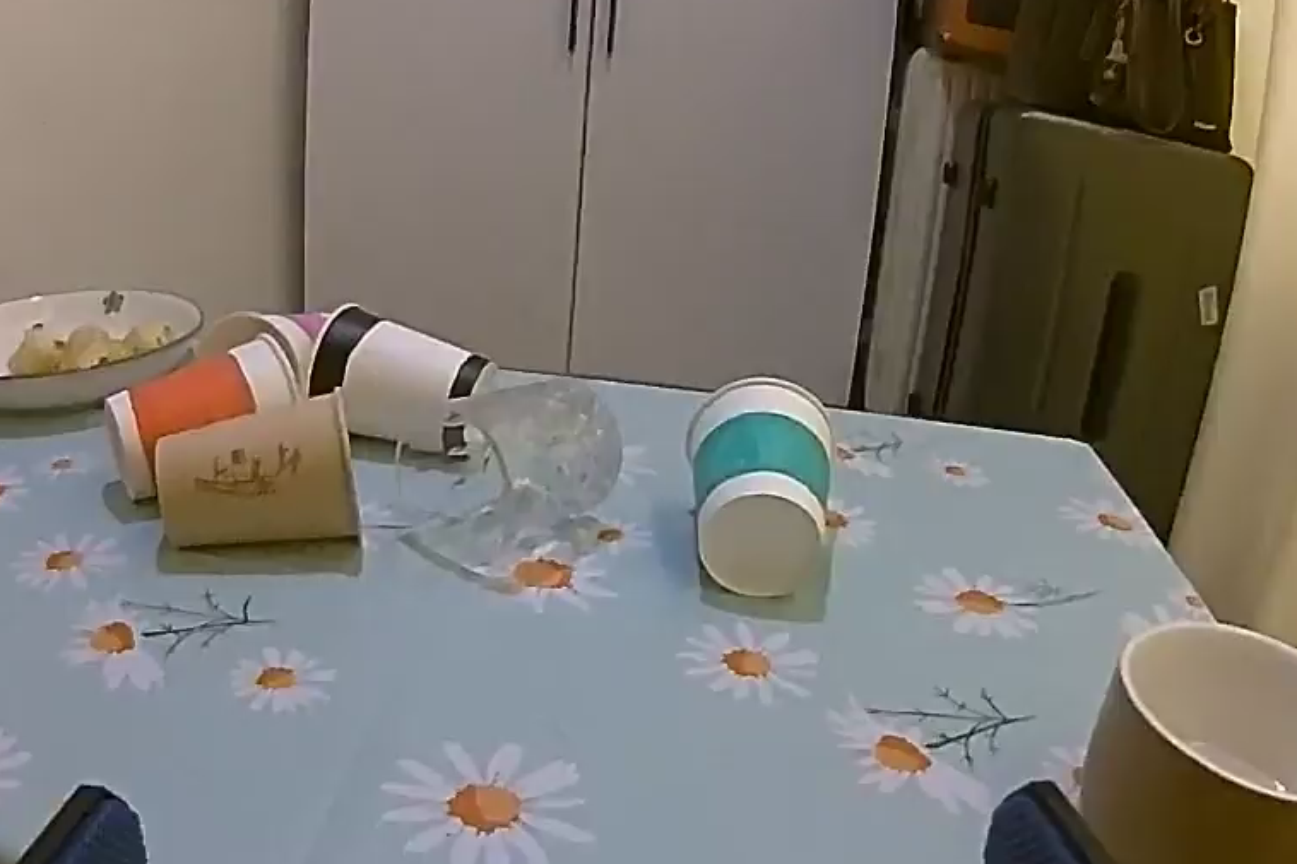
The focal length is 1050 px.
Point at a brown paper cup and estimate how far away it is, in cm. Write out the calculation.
Position in the image: (271, 474)
Opposite edges: (246, 416), (264, 541)
Size in the image = sqrt((264 - 246)^2 + (541 - 416)^2) = 126 px
True size: about 5.7 cm
Depth = focal length * true size / size in the image = 1050 * 5.7 / 126 = 47.5 cm
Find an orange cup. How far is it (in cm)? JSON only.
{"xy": [242, 382], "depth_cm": 51.1}
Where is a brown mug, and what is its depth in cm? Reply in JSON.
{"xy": [1202, 798], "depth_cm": 24.8}
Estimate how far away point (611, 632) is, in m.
0.43
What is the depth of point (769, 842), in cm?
32.2
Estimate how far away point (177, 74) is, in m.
1.39
